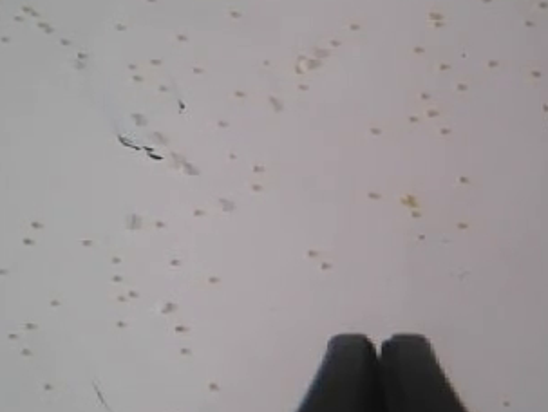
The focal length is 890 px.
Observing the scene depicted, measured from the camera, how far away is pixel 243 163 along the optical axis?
0.25 meters

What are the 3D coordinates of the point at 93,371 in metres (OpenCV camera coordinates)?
(-0.049, 0.045, 0.256)

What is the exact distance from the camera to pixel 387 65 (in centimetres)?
24.3

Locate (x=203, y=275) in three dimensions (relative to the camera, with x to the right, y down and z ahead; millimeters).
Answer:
(-19, 19, 251)

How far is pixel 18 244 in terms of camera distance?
0.26 meters

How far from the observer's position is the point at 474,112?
0.779 feet

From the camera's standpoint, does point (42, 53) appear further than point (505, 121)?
Yes

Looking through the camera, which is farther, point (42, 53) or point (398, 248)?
point (42, 53)

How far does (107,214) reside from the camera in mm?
257

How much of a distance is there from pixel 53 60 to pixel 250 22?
0.191 feet

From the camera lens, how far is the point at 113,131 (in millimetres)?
258

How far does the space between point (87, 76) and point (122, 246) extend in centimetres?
5.0

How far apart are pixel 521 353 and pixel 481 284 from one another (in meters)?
0.02

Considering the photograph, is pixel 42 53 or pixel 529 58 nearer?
pixel 529 58

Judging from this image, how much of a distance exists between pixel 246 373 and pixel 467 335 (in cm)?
6.1

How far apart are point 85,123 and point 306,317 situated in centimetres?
8.4

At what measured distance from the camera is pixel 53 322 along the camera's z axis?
25.9 cm

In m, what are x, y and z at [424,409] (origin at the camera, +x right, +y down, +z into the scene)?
(0.016, 0.021, 0.094)

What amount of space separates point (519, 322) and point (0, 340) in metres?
0.14

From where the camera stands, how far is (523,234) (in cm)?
23.3

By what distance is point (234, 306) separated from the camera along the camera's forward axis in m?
0.25
